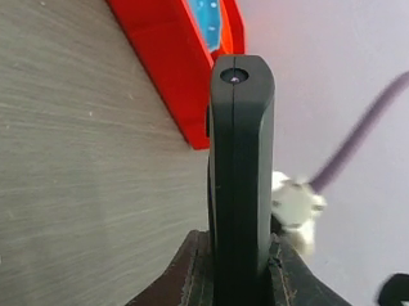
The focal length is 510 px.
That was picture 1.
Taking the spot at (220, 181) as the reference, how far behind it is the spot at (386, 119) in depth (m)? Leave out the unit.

0.671

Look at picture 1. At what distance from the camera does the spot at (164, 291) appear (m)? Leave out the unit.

0.096

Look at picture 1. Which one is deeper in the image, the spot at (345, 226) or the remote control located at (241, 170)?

spot at (345, 226)

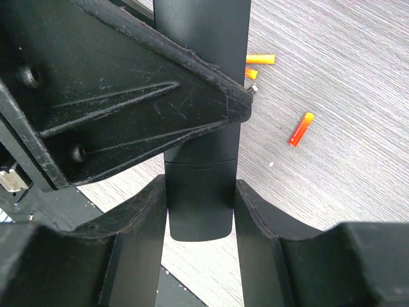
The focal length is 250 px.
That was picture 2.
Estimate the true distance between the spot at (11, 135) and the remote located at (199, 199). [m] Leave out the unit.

0.088

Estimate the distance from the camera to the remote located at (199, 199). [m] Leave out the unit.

0.135

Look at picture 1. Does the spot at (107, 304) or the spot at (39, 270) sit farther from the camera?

spot at (107, 304)

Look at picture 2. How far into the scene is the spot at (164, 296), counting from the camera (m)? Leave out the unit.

0.322

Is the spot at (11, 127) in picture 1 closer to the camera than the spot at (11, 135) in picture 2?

No

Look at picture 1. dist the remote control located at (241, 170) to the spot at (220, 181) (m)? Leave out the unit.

0.005

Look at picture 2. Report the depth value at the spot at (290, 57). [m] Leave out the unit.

0.302

